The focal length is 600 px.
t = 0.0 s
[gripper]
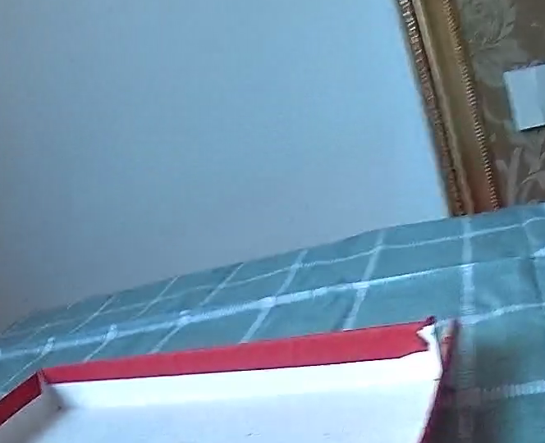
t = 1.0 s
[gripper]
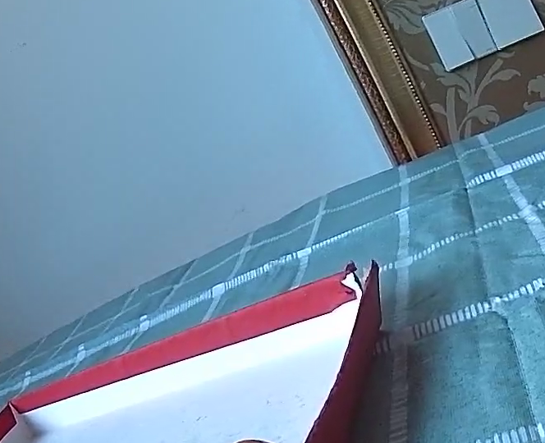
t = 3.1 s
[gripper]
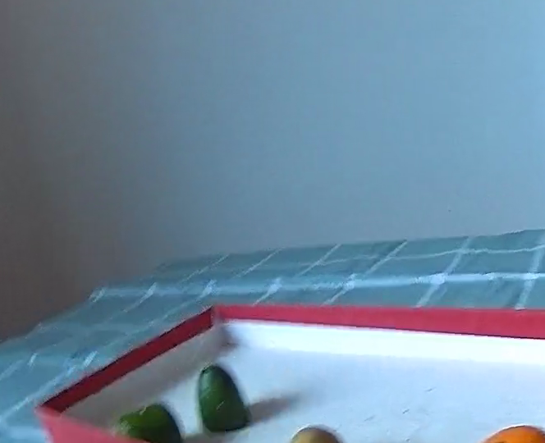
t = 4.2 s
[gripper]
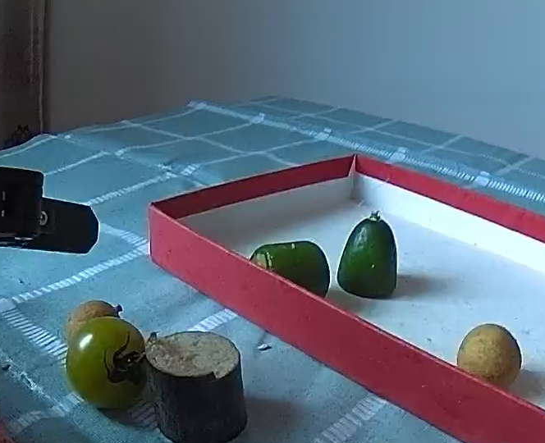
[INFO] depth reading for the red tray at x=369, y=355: 233 mm
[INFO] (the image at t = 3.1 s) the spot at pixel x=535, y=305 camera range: 451 mm
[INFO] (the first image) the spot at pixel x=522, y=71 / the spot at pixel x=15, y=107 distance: 792 mm
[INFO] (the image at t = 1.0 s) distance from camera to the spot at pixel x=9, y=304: 976 mm
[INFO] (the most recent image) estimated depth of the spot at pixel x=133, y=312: 295 mm
